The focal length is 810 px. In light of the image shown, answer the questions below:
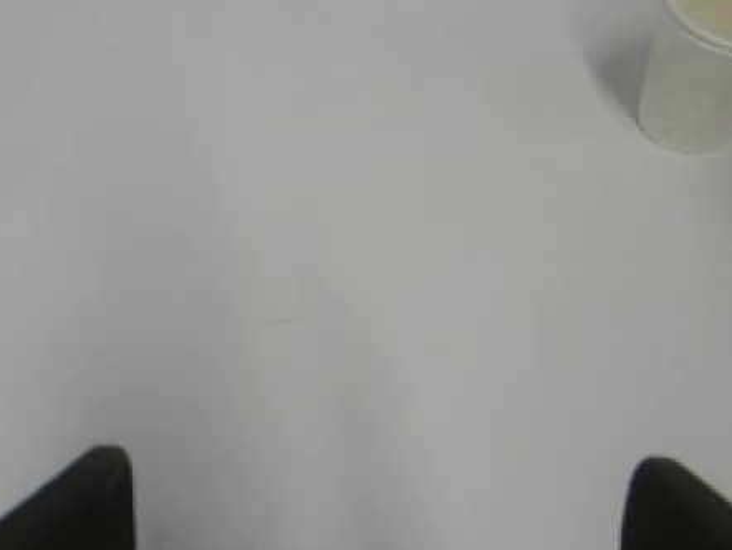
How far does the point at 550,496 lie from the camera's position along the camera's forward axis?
0.34 m

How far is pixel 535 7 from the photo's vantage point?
51.6 centimetres

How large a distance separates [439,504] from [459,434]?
3.3 cm

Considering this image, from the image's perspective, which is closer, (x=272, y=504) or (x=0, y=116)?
(x=272, y=504)

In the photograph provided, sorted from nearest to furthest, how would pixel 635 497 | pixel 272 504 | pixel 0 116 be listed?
pixel 635 497
pixel 272 504
pixel 0 116

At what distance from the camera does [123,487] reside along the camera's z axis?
10.6 centimetres

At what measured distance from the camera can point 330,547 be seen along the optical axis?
33.8 cm

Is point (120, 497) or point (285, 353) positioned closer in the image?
point (120, 497)

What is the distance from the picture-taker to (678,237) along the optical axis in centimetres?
41.6

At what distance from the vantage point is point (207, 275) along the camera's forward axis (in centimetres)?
41.5

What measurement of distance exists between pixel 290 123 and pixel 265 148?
0.02 metres

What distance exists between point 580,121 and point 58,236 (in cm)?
29.3

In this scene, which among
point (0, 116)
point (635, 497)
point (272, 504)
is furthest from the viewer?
point (0, 116)

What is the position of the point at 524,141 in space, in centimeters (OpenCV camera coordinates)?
(8.9, -7.5, 45.6)

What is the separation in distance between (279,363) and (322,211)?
0.303 feet

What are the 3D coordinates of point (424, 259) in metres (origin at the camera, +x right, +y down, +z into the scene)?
(0.030, -0.008, 0.415)

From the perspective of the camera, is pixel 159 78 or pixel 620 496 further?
pixel 159 78

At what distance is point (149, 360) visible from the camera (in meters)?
0.39

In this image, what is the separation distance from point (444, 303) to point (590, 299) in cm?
7.1

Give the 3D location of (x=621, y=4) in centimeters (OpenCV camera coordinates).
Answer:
(16.2, -17.1, 51.6)

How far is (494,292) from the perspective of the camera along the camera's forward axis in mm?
402

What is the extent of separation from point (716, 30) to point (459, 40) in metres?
0.16

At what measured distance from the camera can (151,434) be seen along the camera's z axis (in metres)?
0.37
